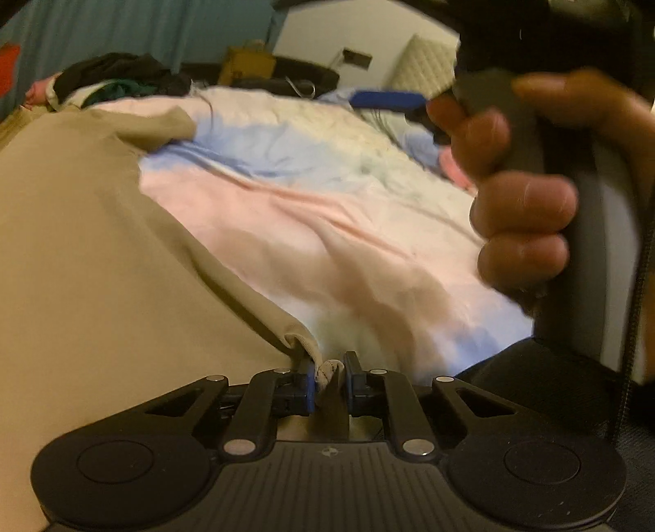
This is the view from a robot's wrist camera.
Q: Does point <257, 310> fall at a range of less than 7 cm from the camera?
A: No
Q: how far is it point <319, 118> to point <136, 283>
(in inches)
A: The distance from point <319, 118> to point <136, 283> is 23.4 in.
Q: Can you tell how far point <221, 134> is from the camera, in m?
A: Point <221, 134> has a depth from the camera of 0.394 m.
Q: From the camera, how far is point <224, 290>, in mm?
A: The z-distance from the camera to point <224, 290> is 162 mm.
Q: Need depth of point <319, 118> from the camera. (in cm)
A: The z-distance from the camera to point <319, 118> is 61.0 cm.
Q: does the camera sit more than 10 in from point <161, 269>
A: No
